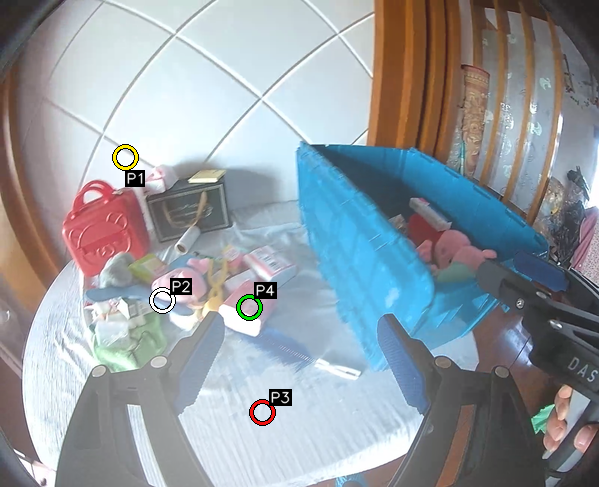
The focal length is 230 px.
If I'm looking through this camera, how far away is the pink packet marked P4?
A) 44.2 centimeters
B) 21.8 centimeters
A

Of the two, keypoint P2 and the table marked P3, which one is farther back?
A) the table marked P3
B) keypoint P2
B

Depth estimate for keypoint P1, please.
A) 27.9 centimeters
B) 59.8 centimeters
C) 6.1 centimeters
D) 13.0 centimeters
B

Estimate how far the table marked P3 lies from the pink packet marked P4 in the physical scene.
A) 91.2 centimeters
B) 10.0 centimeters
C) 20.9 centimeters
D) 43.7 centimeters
C

